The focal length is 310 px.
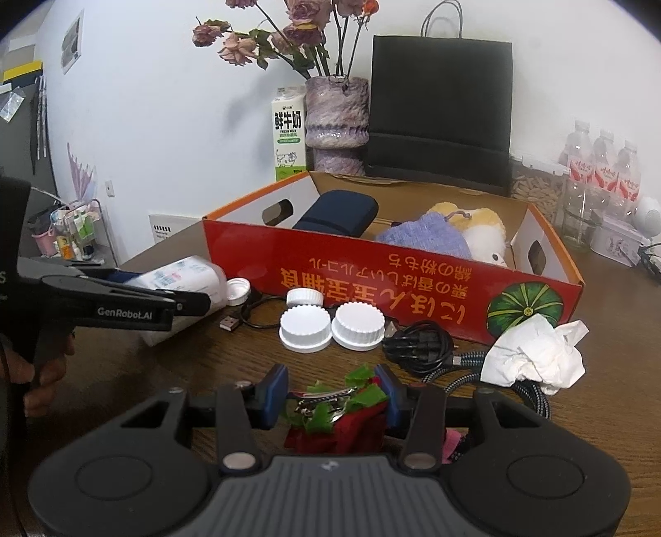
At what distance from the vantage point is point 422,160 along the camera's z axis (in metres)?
0.484

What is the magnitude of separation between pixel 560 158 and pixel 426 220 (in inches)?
16.03

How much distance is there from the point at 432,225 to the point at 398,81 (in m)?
0.321

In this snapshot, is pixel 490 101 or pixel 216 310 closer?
pixel 216 310

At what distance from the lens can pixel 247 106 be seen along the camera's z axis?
0.688m

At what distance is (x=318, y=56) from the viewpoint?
0.434 m

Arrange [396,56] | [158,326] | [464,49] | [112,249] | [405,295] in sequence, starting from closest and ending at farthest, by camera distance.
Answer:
[158,326] < [405,295] < [464,49] < [396,56] < [112,249]

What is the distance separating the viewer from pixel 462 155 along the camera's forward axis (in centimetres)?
44.6

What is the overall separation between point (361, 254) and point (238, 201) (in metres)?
0.169

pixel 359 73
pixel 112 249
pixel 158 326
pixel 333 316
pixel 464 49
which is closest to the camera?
pixel 158 326

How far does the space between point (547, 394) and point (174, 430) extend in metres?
0.203

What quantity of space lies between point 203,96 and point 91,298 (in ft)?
2.907

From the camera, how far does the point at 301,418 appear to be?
0.376ft

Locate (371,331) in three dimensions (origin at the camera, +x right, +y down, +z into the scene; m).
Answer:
(0.028, 0.023, 0.214)

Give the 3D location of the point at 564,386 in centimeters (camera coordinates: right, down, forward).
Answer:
(14.8, 5.6, 14.8)

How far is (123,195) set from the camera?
114.4 centimetres

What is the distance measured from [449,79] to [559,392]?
48.2 centimetres

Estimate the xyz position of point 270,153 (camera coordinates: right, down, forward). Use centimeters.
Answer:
(-16.1, -38.1, 73.6)

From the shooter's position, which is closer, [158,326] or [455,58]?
[158,326]

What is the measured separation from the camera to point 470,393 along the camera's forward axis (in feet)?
0.594

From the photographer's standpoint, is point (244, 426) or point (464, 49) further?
point (464, 49)

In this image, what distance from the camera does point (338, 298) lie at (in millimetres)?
251

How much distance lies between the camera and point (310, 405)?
0.387ft
